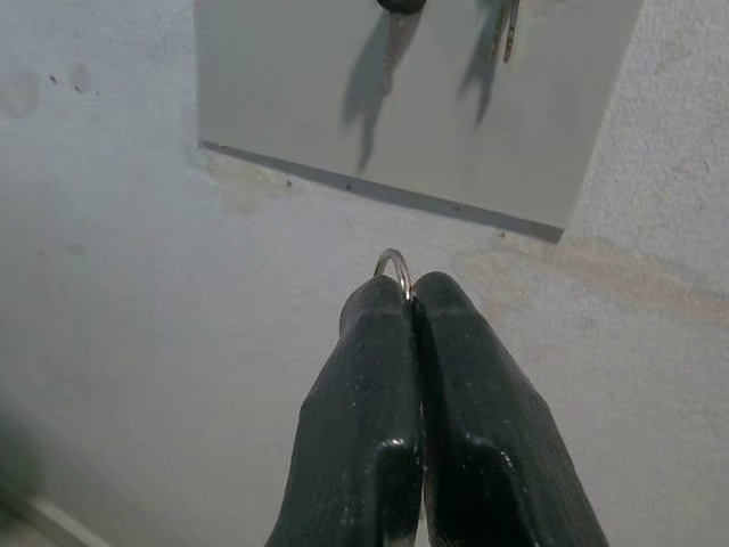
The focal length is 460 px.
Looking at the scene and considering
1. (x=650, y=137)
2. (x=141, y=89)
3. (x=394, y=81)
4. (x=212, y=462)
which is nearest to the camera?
(x=650, y=137)

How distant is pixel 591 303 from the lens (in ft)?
0.99

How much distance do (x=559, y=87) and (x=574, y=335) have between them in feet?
0.53

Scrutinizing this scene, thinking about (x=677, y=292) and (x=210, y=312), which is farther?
(x=210, y=312)

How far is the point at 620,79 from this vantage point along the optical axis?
0.825ft

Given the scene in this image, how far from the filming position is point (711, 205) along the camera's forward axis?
257 mm

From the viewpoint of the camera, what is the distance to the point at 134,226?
47.7 cm

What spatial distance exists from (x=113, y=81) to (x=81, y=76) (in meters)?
0.04

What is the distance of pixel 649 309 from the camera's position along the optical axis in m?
0.29

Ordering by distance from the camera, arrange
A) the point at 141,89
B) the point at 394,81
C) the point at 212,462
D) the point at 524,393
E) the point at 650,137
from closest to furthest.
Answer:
the point at 524,393, the point at 650,137, the point at 394,81, the point at 141,89, the point at 212,462

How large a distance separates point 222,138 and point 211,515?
1.659 ft

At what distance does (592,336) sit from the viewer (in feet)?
1.02

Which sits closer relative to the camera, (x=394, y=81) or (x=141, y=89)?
(x=394, y=81)

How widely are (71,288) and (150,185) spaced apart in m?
0.23

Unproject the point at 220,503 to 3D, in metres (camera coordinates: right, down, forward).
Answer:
(-0.187, 0.304, 0.595)

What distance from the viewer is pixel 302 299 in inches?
16.15

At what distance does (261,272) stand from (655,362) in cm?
31.3

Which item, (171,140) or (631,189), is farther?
(171,140)

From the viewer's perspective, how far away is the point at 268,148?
368 mm

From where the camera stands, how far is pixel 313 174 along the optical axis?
1.178 ft

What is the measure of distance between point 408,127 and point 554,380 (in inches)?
8.13

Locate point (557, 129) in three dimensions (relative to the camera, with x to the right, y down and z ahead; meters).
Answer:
(0.113, -0.081, 0.271)

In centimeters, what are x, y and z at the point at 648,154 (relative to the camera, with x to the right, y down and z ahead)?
(16.0, -6.4, 26.0)
